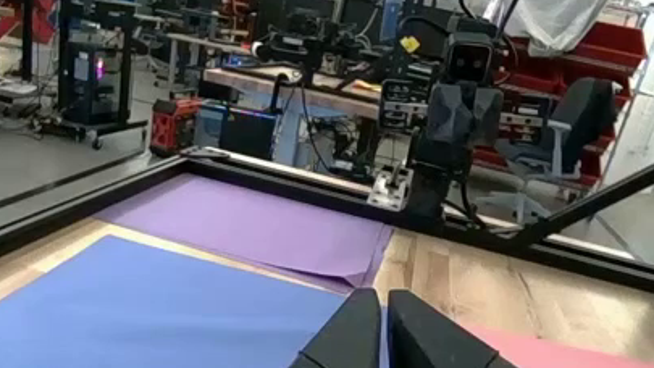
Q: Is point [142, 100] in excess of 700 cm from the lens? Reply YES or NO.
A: NO
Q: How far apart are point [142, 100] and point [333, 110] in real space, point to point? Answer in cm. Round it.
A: ~285 cm
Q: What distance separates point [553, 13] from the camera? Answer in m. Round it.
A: ~2.56 m
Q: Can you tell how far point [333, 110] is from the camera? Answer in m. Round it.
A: ~2.45 m
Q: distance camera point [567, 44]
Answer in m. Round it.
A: ~2.56 m
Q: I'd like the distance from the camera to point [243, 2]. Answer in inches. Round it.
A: ~148 in
